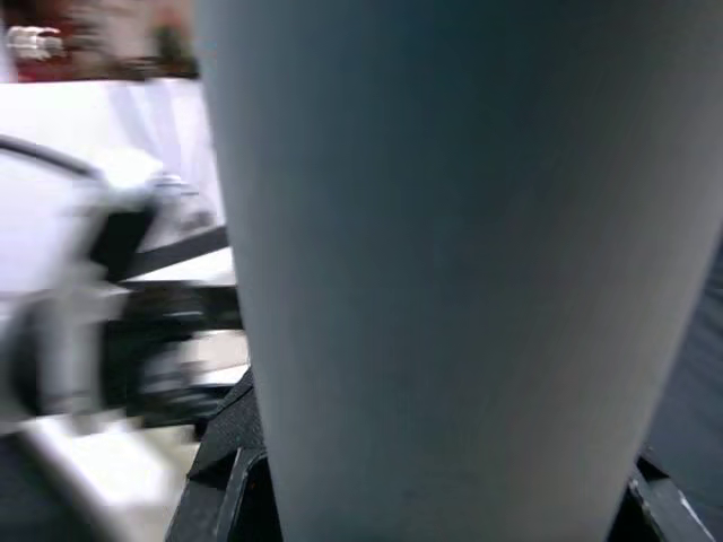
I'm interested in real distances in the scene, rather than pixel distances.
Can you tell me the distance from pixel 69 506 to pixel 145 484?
0.037 m

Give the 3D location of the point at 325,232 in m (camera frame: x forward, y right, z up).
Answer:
(0.047, -0.004, 0.004)

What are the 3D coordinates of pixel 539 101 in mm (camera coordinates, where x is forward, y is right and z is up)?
(40, 16, 15)

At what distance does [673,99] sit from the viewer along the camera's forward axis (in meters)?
0.041

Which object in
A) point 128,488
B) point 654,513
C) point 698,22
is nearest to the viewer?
point 698,22

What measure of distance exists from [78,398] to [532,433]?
212 mm

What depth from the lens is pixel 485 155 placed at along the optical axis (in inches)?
1.63

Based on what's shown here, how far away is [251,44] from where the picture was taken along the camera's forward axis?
45 mm

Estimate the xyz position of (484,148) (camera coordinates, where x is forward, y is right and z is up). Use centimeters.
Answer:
(4.1, 1.1, 1.1)

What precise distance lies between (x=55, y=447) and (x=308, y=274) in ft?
0.939

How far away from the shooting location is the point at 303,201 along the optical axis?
47 millimetres

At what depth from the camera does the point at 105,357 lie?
191mm

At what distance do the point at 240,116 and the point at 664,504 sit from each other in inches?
2.89

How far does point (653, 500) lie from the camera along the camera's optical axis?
6.2 cm

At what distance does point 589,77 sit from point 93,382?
0.218 metres

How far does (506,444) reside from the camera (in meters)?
0.052

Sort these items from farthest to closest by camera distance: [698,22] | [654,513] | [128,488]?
[128,488], [654,513], [698,22]

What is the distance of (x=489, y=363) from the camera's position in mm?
48

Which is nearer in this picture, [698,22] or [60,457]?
[698,22]

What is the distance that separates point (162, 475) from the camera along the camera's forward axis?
0.239 meters

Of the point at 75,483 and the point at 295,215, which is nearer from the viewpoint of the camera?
the point at 295,215

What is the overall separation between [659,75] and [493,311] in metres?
0.026

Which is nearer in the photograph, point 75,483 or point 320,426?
point 320,426
